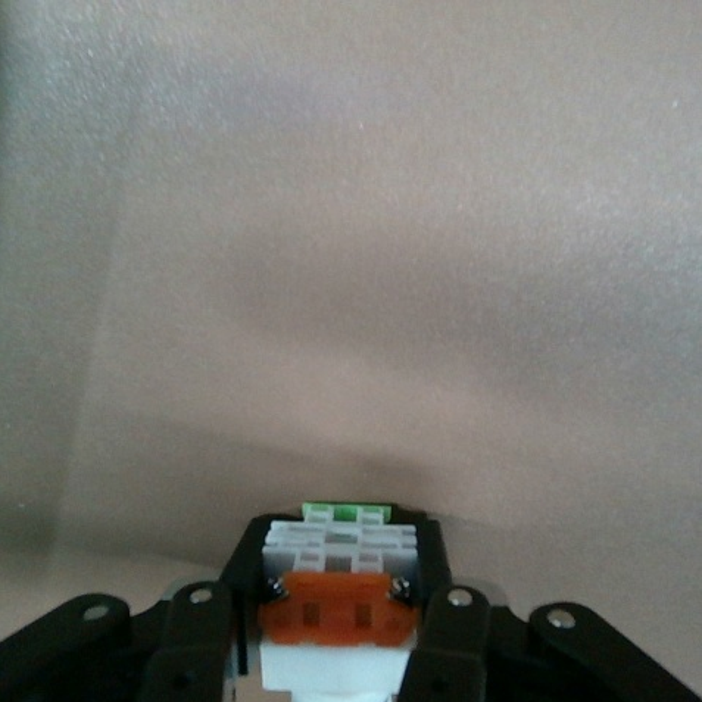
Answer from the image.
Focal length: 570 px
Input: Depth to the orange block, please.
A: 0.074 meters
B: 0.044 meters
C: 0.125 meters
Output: C
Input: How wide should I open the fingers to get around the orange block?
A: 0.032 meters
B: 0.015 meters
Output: B
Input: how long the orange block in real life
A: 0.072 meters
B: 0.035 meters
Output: B
